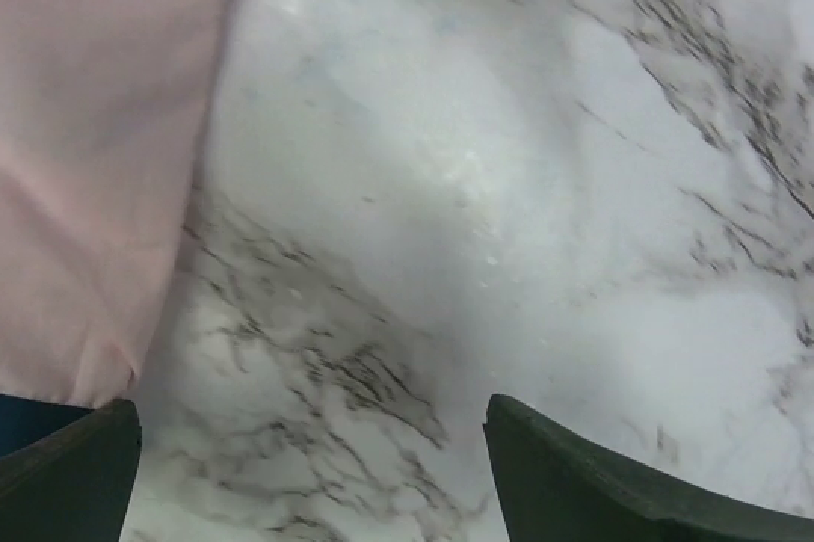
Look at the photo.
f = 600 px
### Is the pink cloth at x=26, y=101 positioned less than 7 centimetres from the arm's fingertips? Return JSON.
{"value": false}

